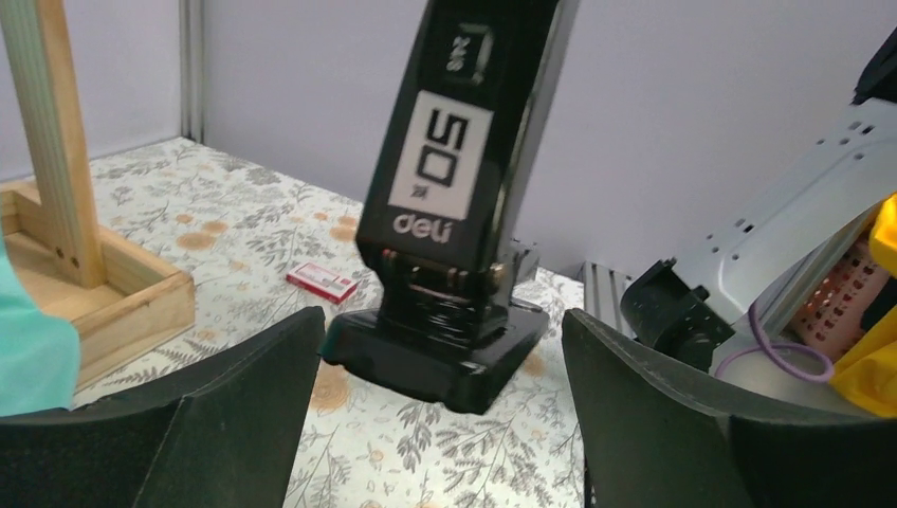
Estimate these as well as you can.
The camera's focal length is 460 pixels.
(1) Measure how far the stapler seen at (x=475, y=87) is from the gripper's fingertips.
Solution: 8.0 cm
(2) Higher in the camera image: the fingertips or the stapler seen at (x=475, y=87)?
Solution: the stapler seen at (x=475, y=87)
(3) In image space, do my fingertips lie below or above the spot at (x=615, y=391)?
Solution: above
